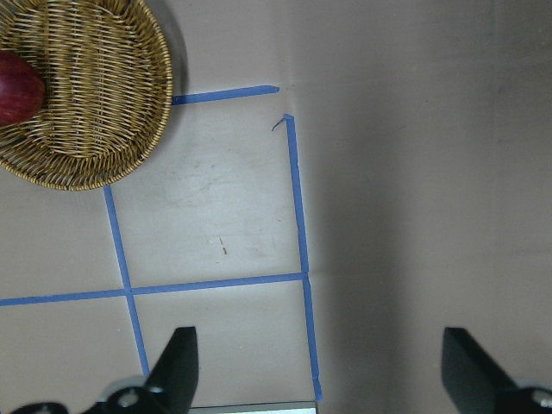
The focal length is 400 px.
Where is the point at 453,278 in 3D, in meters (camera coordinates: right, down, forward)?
(0.221, 0.092, 0.509)

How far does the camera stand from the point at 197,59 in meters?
0.459

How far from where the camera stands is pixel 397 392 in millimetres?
549

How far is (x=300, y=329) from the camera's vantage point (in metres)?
0.532

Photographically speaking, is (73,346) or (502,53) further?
(73,346)

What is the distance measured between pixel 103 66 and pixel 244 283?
311mm

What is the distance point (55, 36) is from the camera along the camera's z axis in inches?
17.80

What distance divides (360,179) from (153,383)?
404 millimetres

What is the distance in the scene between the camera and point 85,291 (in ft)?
1.737

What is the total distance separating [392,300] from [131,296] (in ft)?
1.124

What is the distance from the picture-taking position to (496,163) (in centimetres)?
47.5

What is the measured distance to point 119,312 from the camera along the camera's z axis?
0.535 m

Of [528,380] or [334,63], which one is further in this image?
[528,380]

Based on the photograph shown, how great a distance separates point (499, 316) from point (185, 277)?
414 millimetres

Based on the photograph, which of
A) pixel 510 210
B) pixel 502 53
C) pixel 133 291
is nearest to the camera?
pixel 502 53

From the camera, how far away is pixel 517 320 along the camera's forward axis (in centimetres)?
52.0

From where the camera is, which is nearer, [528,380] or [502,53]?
[502,53]

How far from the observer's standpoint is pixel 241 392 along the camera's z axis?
55.7 centimetres

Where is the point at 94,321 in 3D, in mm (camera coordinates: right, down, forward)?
(-251, 156, 539)

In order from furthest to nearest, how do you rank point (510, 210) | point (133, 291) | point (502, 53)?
1. point (133, 291)
2. point (510, 210)
3. point (502, 53)

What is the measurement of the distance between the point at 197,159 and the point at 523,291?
44.4 cm

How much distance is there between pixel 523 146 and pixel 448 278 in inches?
7.20

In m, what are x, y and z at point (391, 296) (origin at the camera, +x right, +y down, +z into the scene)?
(0.144, 0.117, 0.517)
